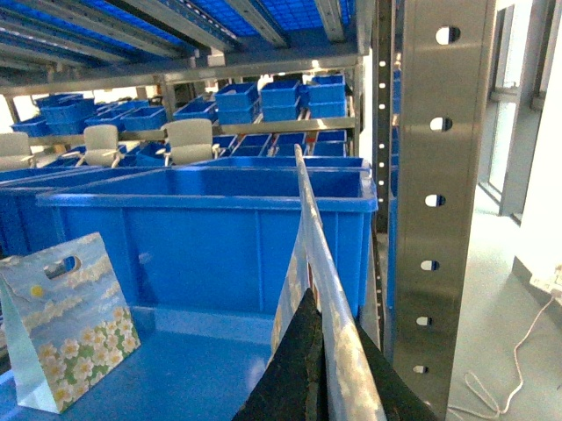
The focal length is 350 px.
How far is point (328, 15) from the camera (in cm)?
71.6
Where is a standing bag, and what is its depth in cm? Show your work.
Location: (66, 320)
Opposite edges: (43, 250), (85, 392)
Size in the image = sqrt((85 - 43)^2 + (392 - 250)^2) = 148 px
True size: about 15.6 cm
Depth = focal length * true size / size in the image = 350 * 15.6 / 148 = 36.9 cm
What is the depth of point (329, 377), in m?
0.07
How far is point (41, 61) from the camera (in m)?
1.03
